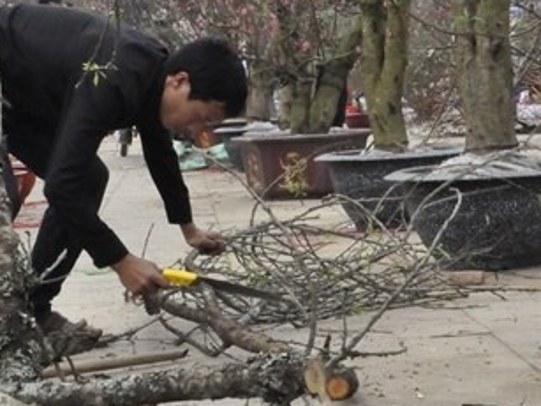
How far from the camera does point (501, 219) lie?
7.88 metres

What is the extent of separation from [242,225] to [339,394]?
27.7 feet

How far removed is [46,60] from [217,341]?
4.91 ft

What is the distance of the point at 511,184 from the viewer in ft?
25.4

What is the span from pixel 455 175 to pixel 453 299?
0.75 metres

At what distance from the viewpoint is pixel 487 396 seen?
504cm

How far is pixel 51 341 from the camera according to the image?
158 inches

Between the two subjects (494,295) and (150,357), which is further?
(494,295)

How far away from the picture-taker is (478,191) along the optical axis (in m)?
7.36

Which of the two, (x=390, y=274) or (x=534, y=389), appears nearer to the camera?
(x=534, y=389)

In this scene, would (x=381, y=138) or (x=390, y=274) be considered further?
(x=381, y=138)

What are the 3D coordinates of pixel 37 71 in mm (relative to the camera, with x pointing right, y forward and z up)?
(-849, 5015, 479)

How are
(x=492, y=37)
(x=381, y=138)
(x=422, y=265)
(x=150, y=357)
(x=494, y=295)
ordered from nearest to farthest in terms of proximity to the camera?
(x=422, y=265) → (x=150, y=357) → (x=494, y=295) → (x=492, y=37) → (x=381, y=138)

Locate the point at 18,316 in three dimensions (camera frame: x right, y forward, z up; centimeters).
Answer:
(-61, 332, -28)

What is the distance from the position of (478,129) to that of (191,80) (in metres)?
4.33

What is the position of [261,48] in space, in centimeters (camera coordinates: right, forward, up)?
(-12, 1839, 205)

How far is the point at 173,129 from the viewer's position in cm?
493

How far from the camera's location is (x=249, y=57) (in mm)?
18026

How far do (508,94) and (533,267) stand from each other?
3.99 ft

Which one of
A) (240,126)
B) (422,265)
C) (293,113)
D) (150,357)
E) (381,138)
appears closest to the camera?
(422,265)

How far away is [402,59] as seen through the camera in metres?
12.1

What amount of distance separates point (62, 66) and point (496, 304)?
296 centimetres

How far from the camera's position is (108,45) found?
196 inches
